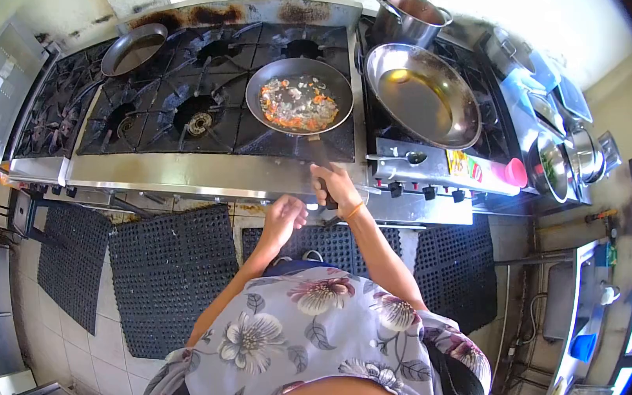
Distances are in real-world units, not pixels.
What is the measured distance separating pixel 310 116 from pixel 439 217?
2.400 feet

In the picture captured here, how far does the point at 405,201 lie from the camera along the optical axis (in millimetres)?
949

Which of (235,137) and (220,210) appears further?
(220,210)

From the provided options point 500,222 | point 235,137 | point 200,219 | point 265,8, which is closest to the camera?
point 235,137

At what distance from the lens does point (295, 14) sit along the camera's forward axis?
2.262ft

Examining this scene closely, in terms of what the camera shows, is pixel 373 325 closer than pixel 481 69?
Yes

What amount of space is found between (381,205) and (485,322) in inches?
65.58

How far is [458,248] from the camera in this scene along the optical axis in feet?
4.844

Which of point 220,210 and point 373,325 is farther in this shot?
point 220,210

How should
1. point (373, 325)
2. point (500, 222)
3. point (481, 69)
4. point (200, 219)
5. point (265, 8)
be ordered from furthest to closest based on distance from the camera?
point (500, 222), point (200, 219), point (481, 69), point (265, 8), point (373, 325)

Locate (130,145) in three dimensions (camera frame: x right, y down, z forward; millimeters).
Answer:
(-547, -159, 550)

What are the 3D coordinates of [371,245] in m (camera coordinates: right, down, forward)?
(0.091, 0.078, 0.383)

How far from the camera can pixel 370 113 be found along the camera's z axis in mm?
676

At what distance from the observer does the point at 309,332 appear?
19.8 cm

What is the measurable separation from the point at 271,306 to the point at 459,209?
101.9cm

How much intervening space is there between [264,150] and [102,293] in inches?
64.88

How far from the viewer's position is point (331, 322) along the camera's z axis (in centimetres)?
20.7

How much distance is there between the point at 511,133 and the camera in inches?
30.34

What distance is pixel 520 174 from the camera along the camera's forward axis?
0.629 metres

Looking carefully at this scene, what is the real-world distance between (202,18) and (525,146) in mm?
1421

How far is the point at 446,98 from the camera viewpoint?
65.4 centimetres

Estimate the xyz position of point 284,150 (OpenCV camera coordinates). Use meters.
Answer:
(-0.078, -0.118, 0.596)

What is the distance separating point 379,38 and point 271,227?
75.4cm
